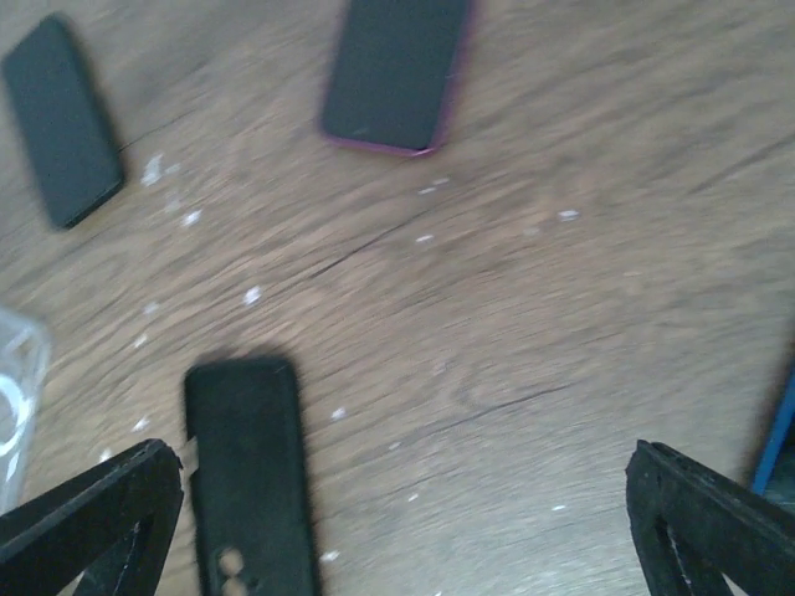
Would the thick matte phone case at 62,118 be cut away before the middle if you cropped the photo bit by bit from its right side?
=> no
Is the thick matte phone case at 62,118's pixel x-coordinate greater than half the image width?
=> no
